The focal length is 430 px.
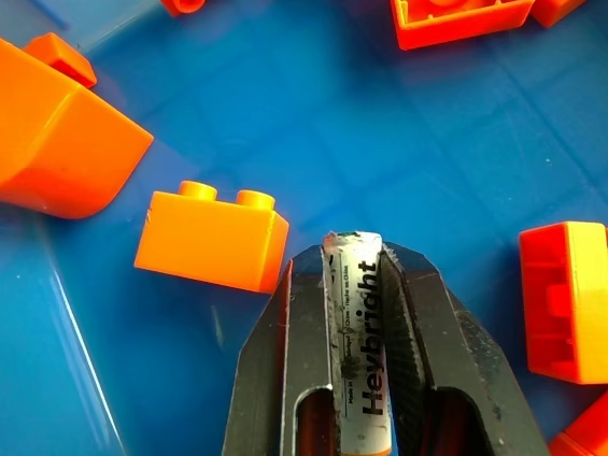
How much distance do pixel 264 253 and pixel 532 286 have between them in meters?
0.07

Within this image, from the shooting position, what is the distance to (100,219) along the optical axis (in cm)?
13.3

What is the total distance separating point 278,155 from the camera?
5.11 inches

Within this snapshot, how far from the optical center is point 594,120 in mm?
115

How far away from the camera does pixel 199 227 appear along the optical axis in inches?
4.10

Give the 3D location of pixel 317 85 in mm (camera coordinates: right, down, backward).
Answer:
(4, -44, -131)

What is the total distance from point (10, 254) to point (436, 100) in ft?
0.43

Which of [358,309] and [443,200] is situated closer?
[358,309]

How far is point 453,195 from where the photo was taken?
11.9 centimetres

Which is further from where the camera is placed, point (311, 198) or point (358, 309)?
point (311, 198)

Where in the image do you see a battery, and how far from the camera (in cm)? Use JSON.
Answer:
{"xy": [356, 359], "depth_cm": 9.2}

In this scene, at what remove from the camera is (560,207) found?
11.3cm

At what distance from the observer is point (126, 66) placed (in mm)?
142

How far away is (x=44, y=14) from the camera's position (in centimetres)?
13.1

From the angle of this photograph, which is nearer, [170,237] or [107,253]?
[170,237]

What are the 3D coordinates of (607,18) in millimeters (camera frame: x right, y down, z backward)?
(87, -60, -117)

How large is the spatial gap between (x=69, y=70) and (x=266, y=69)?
58 millimetres

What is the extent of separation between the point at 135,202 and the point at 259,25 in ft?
0.23
